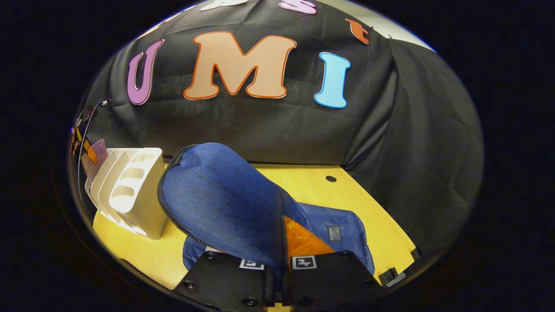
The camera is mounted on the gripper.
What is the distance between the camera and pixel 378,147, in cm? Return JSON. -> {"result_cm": 69.6}
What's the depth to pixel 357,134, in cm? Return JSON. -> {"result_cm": 60.6}
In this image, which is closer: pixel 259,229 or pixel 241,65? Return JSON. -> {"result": "pixel 259,229"}
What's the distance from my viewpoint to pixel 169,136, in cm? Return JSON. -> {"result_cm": 40.4}
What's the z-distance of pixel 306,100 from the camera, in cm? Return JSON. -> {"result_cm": 46.4}
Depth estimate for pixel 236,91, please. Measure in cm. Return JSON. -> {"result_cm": 38.4}
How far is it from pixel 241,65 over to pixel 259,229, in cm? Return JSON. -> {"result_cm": 47.0}
